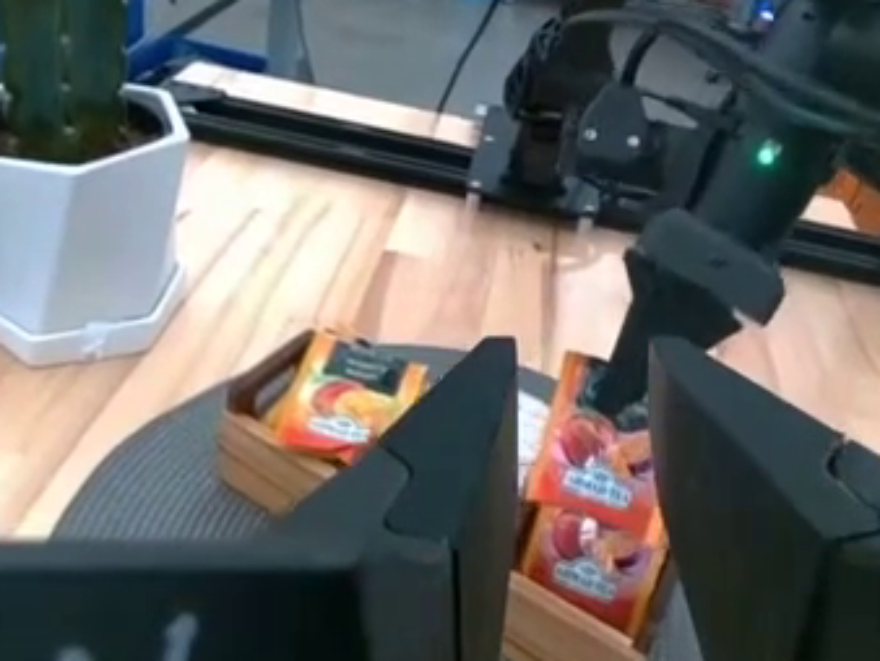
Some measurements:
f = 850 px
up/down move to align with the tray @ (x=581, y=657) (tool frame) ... down 0.252 meters
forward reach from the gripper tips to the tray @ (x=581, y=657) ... 0.193 meters
